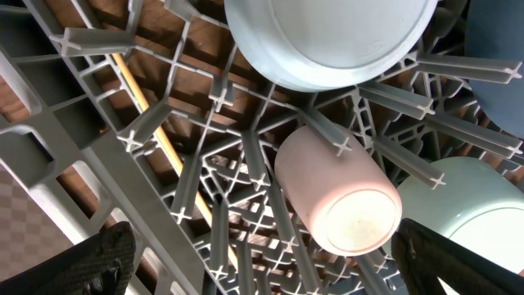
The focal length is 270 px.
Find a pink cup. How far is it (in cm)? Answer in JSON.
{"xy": [340, 197], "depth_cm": 15.0}
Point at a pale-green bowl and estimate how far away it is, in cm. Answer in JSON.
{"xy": [474, 204], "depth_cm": 18.4}
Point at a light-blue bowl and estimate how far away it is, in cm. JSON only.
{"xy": [328, 41], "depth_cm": 13.1}
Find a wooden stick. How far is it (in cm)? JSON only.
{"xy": [169, 152], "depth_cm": 22.3}
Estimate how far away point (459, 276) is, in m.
0.062
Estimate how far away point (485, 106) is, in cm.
19.6
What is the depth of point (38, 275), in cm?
6.0
